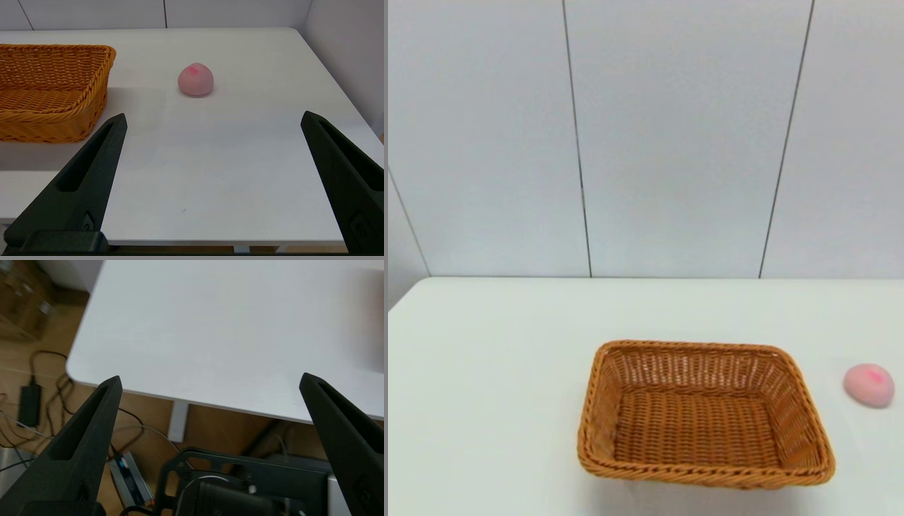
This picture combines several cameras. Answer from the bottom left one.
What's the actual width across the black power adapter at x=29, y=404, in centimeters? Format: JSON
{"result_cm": 8.2}
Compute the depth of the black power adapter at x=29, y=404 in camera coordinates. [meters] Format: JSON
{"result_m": 0.919}
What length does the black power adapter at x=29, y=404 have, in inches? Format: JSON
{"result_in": 7.7}
